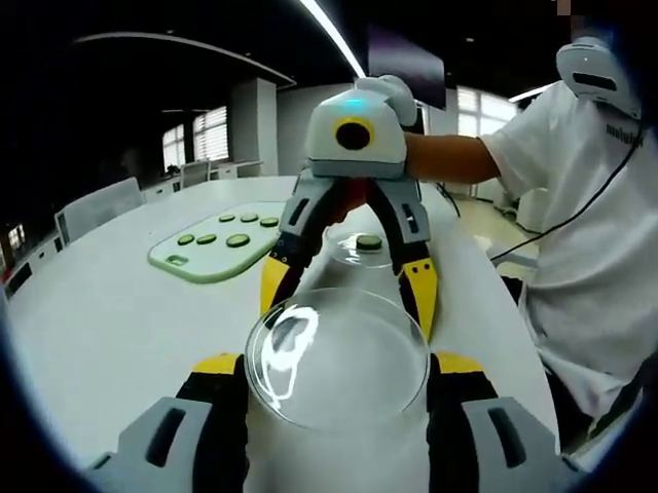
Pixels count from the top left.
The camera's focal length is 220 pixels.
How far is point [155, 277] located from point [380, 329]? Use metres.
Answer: About 0.253 metres.
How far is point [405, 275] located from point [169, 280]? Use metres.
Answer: About 0.240 metres.
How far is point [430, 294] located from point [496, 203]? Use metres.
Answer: About 4.777 metres.
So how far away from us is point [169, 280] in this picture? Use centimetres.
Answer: I'd estimate 19.0 centimetres.
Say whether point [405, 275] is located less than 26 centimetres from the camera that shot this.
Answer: yes
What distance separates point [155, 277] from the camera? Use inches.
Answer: Maybe 7.6 inches.
